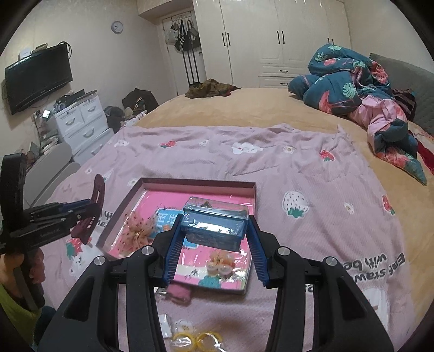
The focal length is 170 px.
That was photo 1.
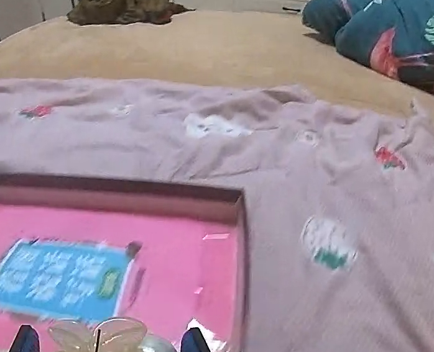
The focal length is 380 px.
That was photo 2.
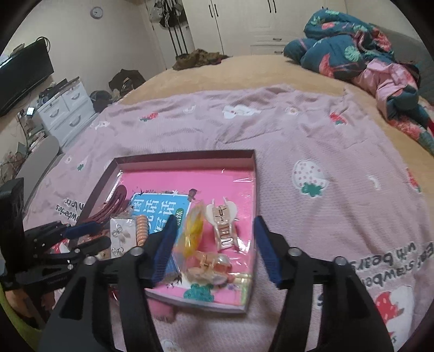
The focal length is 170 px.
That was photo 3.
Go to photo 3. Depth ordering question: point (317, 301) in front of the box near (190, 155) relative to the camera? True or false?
true
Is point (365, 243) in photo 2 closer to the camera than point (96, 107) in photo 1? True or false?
true
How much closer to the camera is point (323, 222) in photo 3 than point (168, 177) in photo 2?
256 millimeters
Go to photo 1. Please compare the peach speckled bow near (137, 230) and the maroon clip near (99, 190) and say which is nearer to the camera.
the maroon clip
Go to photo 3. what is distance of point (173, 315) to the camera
147 millimeters
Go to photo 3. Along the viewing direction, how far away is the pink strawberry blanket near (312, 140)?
280 millimeters
